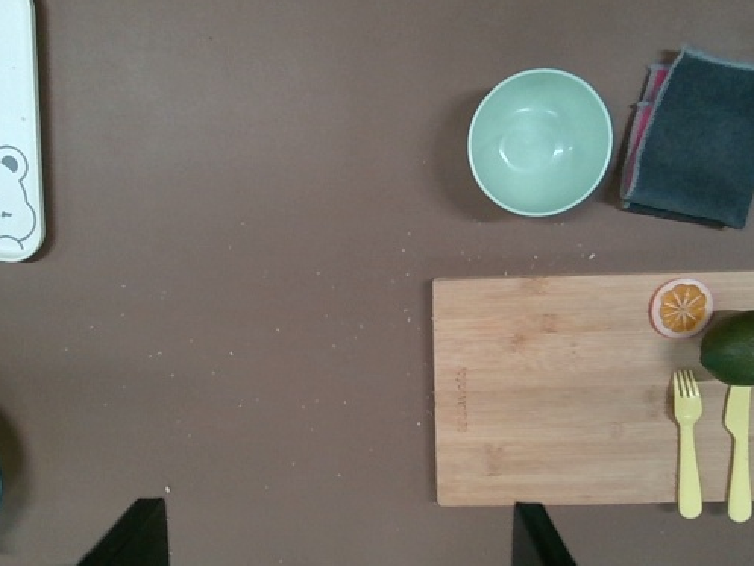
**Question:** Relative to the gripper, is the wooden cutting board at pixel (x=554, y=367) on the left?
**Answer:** No.

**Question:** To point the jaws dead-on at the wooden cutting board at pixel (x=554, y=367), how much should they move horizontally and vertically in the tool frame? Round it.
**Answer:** 18 cm right, 5 cm down.

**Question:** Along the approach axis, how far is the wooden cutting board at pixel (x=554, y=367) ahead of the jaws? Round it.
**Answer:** About 40 cm.

